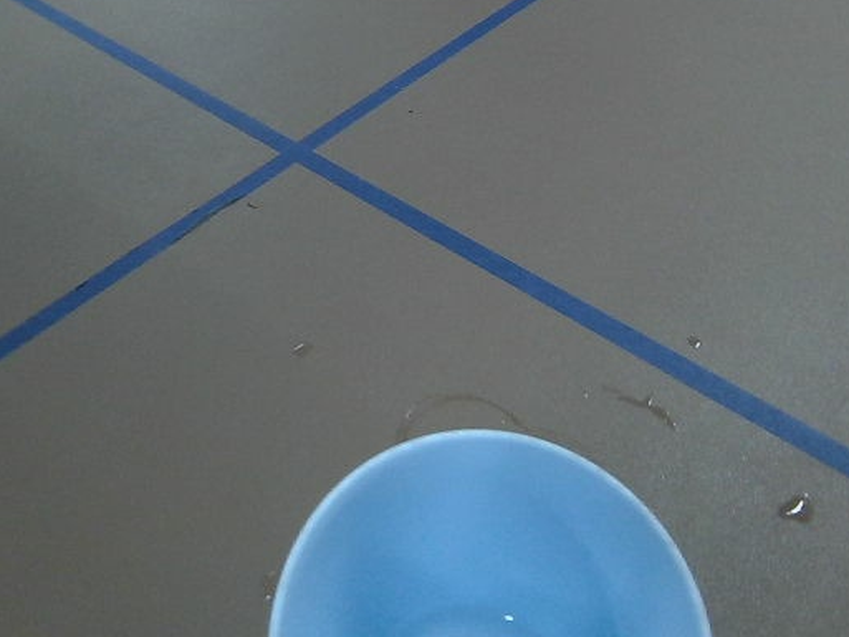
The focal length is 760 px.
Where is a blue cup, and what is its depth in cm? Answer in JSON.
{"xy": [479, 558], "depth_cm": 18.3}
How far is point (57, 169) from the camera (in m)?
0.352
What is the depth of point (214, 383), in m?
0.268
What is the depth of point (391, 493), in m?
0.164
